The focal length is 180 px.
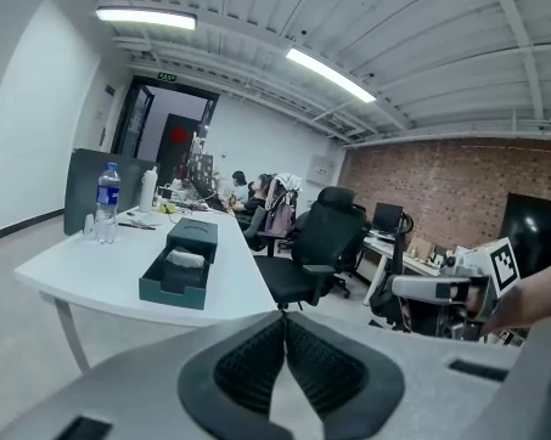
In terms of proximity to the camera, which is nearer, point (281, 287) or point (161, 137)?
point (281, 287)

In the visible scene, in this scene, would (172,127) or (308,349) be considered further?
(172,127)

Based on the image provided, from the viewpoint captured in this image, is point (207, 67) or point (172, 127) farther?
point (172, 127)

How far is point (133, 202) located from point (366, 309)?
2490 mm

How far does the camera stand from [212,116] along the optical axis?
3385mm

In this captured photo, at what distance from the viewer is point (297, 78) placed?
2.537 meters

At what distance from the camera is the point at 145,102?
123.89 inches

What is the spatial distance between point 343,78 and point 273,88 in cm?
167.8

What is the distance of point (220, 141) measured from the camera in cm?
354.4

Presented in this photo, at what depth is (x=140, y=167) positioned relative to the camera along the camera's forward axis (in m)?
0.772

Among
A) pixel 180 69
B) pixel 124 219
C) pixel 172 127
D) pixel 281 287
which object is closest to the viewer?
pixel 124 219

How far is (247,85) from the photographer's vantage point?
2971 millimetres

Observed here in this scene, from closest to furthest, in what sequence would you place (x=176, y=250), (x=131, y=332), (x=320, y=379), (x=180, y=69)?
(x=320, y=379)
(x=131, y=332)
(x=176, y=250)
(x=180, y=69)

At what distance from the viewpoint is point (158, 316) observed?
0.949 ft

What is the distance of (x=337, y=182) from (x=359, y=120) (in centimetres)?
154.7

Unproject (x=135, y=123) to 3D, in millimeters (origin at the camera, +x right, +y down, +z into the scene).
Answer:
(-2960, -2044, 3128)

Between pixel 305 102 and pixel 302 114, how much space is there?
33.8 cm

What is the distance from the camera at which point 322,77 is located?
2.329 meters

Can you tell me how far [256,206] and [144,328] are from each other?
1615 mm

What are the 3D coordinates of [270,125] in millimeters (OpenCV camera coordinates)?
(-116, -2007, 3674)

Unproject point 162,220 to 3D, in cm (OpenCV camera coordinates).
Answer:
(-53.6, 0.1, 80.1)

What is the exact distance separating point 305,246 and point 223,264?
0.970m

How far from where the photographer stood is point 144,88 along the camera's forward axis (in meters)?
2.872
